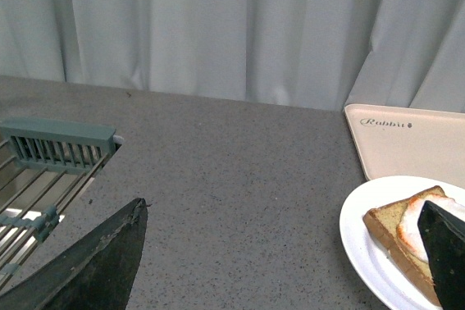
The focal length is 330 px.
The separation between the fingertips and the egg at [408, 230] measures 31 centimeters.
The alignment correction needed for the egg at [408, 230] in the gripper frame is 16 centimeters right and 18 centimeters down.
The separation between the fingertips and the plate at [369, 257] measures 28 centimeters.
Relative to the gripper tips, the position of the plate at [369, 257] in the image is lower.
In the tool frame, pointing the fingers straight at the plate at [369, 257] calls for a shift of 12 centimeters right and 20 centimeters down.
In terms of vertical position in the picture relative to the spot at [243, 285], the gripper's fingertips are further up.
